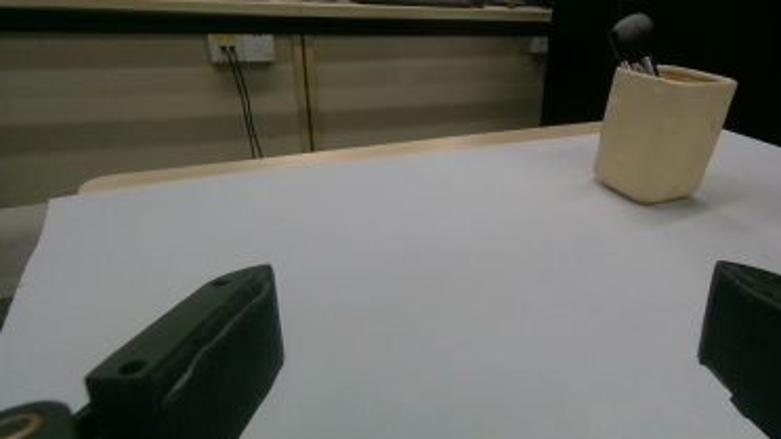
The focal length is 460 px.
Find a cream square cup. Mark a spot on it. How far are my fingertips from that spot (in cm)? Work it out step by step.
Where the fingertips would meet: at (484, 282), depth ≈ 11.4 cm
Cream square cup: at (664, 135), depth ≈ 38.0 cm
Forward = object depth - fingertip depth = 38.0 - 11.4 = 26.6 cm
Right of the fingertips ≈ 17.4 cm
Down from the fingertips ≈ -10.6 cm
Distance = √(forward² + right² + down²) = √(26.6² + 17.4² + (-10.6)²) = 33.5 cm
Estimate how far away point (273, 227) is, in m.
0.34
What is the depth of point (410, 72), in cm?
155.9
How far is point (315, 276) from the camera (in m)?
0.29
